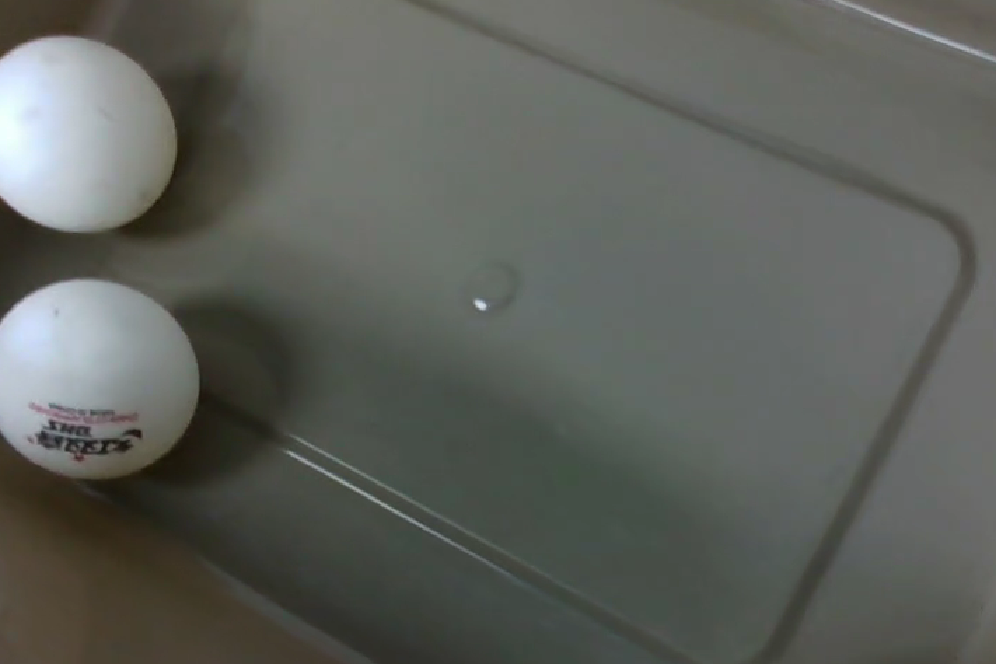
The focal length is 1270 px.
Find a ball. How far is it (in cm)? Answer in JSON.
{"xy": [90, 370], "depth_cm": 23.8}
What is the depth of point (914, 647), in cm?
23.0
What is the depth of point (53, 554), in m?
0.25
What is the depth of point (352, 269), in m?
0.27
